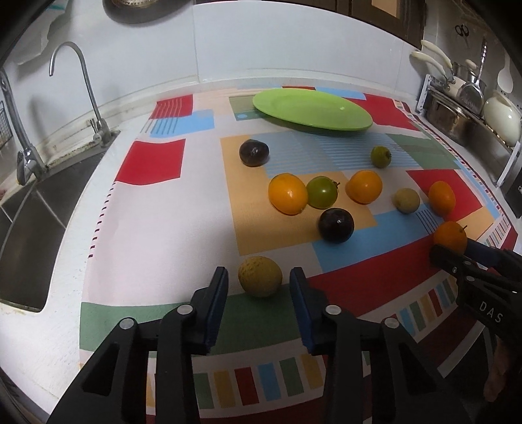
the small brownish-yellow fruit at (260, 276) width estimate (centimetres): 2.6
the green fruit at (323, 192) depth from viewpoint (centimetres): 15.7
far object the green plate vs the small brownish-yellow fruit at (260, 276): green plate
